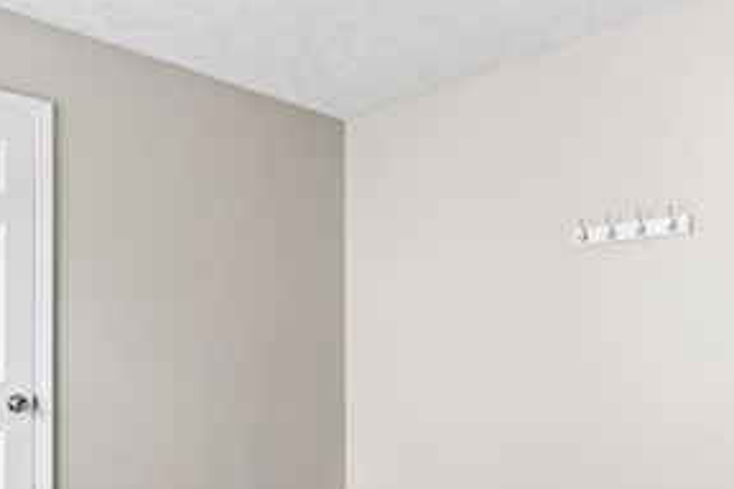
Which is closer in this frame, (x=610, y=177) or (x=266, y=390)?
(x=610, y=177)

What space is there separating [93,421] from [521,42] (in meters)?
2.48

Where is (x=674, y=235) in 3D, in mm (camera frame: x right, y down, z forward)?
(1195, -21, 2748)

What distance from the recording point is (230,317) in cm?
347

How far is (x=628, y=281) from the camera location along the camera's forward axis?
287cm

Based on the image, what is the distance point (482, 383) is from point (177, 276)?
1.55 metres

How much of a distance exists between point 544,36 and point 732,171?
0.98 m

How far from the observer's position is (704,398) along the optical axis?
260 cm

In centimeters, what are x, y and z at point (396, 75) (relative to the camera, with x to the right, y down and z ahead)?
(14, -80, 349)

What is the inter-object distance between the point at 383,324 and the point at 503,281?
821 millimetres

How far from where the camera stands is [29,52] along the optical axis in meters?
2.89

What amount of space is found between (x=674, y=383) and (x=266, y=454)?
201 centimetres

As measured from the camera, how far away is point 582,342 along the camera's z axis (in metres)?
2.98

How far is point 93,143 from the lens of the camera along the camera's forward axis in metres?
3.05

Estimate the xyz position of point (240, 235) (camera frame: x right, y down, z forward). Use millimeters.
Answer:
(-648, -29, 3567)

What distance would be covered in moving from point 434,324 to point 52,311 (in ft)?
5.95

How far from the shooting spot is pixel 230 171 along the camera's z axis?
3554mm

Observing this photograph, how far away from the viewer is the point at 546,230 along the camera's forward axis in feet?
10.4

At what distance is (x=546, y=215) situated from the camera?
3.18 meters

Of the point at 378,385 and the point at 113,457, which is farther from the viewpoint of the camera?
the point at 378,385

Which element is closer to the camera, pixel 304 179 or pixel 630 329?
pixel 630 329
